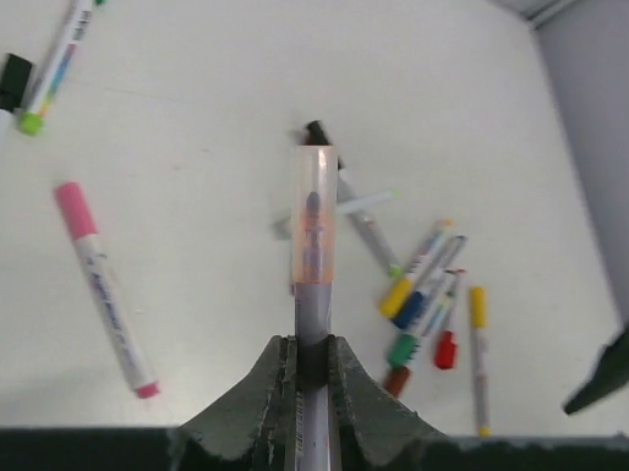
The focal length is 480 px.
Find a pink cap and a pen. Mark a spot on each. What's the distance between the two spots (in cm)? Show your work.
Pink cap: at (70, 196), depth ≈ 25.4 cm
Pen: at (15, 74), depth ≈ 24.9 cm
Difference across the image ≈ 6.9 cm
Depth difference = 25.4 - 24.9 = 0.5 cm
Distance = sqrt(difference across the image^2 + depth difference^2) = sqrt(6.9^2 + 0.5^2) = 6.9 cm
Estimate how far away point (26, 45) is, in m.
0.267
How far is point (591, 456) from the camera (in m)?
0.032
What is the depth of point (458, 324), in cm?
44.7
